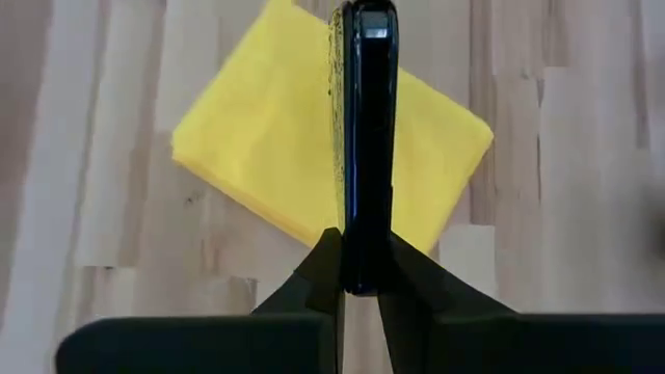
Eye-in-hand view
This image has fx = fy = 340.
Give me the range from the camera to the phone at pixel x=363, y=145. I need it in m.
~0.077 meters

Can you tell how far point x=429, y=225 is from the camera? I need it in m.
~0.244 meters

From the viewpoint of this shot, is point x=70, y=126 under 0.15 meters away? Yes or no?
no

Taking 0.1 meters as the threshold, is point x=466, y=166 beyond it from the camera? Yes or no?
yes

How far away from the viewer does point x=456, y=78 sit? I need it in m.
~0.277 meters

